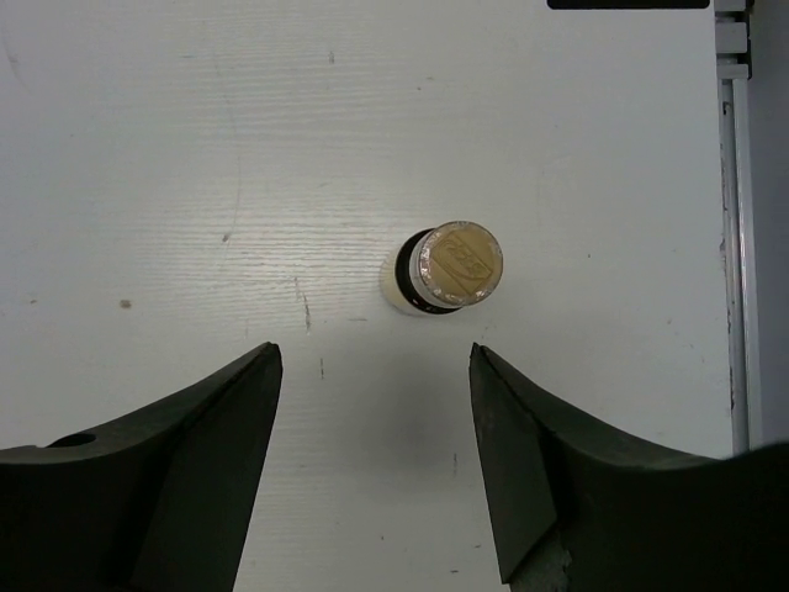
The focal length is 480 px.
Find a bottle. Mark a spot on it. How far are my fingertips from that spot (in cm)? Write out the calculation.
Where the fingertips would meet: at (374, 357), depth ≈ 14.9 cm
Bottle: at (448, 268), depth ≈ 15.9 cm
Ahead = object depth − fingertip depth = 15.9 − 14.9 = 1.0 cm
Right of the fingertips ≈ 2.4 cm
Down from the fingertips ≈ -2.8 cm
Distance = √(ahead² + right² + down²) = √(1.0² + 2.4² + (-2.8)²) = 3.8 cm
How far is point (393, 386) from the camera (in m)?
0.308
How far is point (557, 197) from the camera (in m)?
0.314
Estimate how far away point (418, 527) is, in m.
0.309
